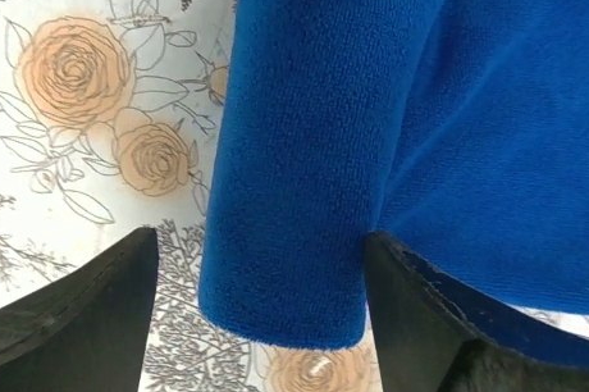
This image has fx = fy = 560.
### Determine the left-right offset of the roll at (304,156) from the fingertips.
1.2 cm right

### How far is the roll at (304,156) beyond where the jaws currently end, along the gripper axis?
2.1 cm

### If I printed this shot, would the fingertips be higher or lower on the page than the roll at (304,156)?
lower

